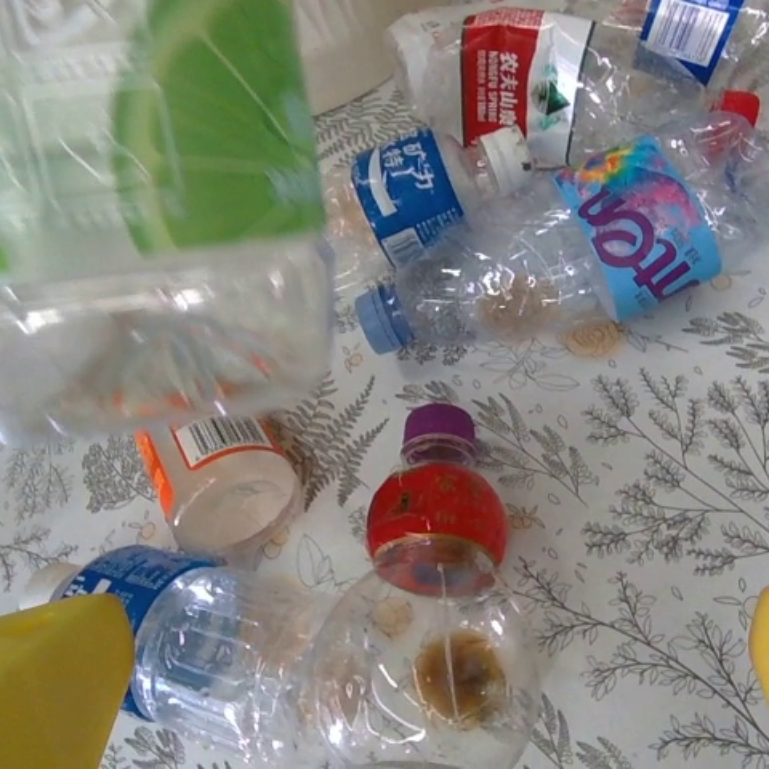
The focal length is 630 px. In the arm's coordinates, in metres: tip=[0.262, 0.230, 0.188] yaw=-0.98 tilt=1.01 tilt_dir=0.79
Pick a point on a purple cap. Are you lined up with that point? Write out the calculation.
Purple cap: pixel (439, 423)
Where the gripper would land if lowered straight down: (580, 703)
Gap right in the picture ~ -0.041 m
Gap up in the picture ~ 0.108 m
Picture right, in the arm's axes = (cos(yaw), sin(yaw)) = (cos(-0.98), sin(-0.98)) = (0.557, -0.830)
Picture up, in the arm's axes = (-sin(yaw), cos(yaw)) = (0.830, 0.557)
Move = gap right * picture right + gap up * picture up = -0.041 * (0.557, -0.830) + 0.108 * (0.830, 0.557) = (0.067, 0.094) m
Target = tip + move = (0.262, 0.230) + (0.067, 0.094) = (0.329, 0.324) m
Distance to move = sqrt(0.067**2 + 0.094**2) = 0.115 m
Lined up (within 0.02 m)? 0.115 >= 0.02, so no
